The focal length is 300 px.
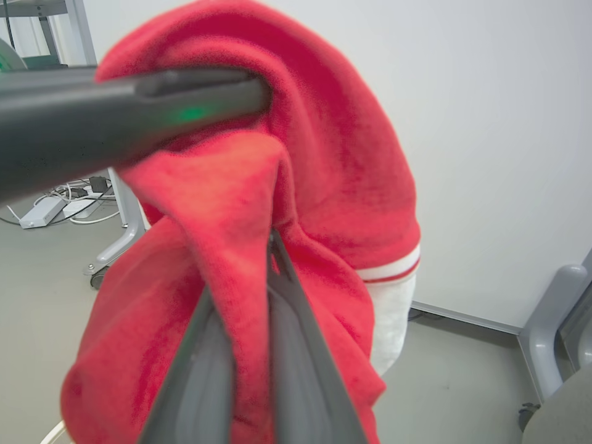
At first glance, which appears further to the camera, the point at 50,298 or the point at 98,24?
the point at 50,298

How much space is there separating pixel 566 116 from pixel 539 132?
35mm

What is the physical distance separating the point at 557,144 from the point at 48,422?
91.0 centimetres

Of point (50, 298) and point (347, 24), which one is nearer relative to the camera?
point (347, 24)

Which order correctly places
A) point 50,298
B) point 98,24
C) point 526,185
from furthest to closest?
point 50,298
point 98,24
point 526,185

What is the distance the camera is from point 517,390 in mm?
589

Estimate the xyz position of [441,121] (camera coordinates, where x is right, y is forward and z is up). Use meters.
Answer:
(0.216, 0.478, 0.152)

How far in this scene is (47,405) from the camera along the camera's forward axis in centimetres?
47.5

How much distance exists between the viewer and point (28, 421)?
448 millimetres

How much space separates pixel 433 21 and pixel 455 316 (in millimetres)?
528

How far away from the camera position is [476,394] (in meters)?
0.579

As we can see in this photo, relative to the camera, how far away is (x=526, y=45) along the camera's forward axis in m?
0.405

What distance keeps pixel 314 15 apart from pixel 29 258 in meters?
0.997

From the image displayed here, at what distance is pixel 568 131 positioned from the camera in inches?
17.24

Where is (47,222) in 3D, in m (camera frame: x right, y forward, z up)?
(-0.880, 0.952, -0.002)

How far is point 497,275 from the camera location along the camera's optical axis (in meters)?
0.574

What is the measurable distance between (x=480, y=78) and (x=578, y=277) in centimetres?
36.3

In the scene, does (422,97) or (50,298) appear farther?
(50,298)

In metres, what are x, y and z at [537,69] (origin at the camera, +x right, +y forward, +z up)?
(0.313, 0.415, 0.198)

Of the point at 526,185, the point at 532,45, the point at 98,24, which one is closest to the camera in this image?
the point at 532,45

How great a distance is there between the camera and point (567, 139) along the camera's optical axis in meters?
0.443

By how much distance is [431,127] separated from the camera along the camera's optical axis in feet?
1.593

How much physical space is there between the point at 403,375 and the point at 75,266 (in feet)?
2.867
